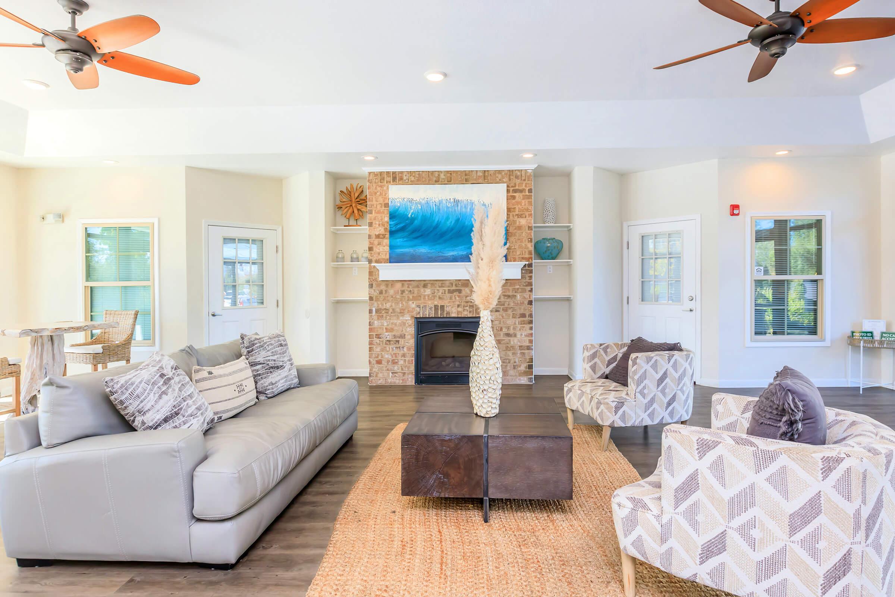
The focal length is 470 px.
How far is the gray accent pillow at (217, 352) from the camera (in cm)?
310.0
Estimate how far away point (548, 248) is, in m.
5.977
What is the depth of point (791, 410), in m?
1.511
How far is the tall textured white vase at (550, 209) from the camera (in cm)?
602.0
